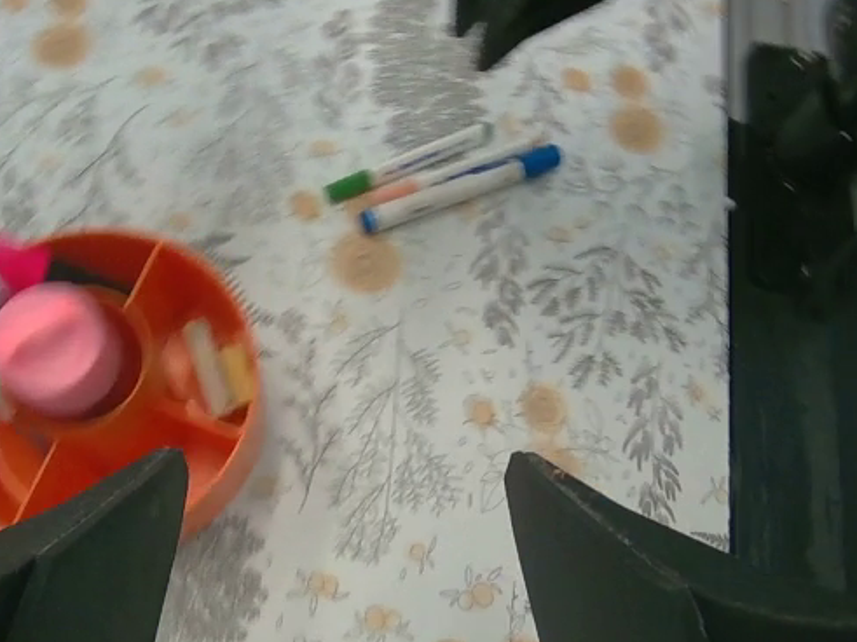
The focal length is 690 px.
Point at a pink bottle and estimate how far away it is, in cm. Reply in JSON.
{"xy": [53, 348], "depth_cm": 24.0}
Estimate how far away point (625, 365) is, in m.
0.422
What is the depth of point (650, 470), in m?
0.402
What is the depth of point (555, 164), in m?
0.455
